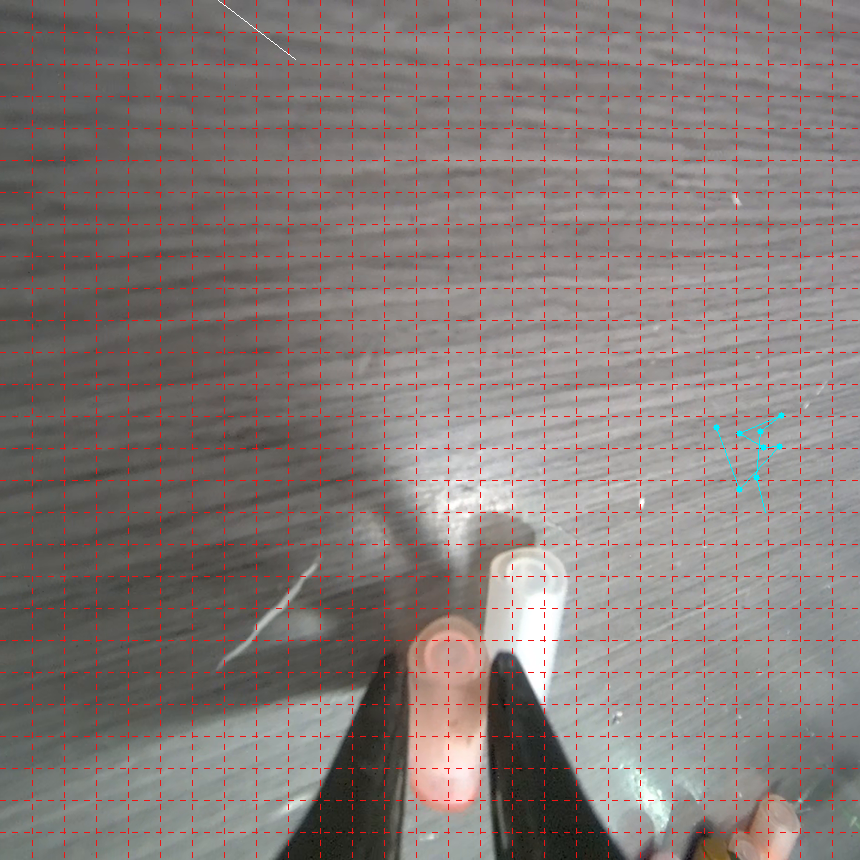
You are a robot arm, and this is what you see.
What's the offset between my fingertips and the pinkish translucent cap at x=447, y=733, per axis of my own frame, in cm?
0.1 centimeters to the right, 0.4 centimeters down, 0.6 centimeters back
